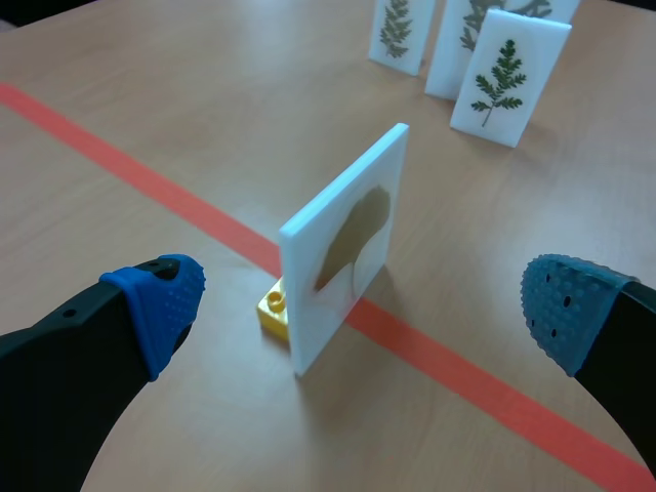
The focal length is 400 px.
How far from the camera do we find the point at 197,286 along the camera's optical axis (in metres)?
0.108

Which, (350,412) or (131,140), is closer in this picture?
(350,412)

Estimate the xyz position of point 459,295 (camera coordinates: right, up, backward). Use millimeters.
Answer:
(75, -24, -237)

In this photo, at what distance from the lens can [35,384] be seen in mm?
63

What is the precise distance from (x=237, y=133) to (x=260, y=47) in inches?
5.85

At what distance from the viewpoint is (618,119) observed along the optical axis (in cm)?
35.9

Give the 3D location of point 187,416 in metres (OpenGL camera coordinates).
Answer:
(-0.069, -0.077, -0.190)

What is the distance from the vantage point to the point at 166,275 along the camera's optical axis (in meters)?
0.097

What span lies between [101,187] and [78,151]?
50mm

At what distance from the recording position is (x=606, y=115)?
362mm

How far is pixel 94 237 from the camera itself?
25.4 centimetres

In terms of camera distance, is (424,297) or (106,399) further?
(424,297)

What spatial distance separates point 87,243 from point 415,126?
0.261 metres

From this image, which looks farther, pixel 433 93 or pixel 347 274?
pixel 433 93

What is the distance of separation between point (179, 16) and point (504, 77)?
0.369 meters

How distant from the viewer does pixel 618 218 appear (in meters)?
0.282

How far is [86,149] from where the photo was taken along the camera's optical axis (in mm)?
307
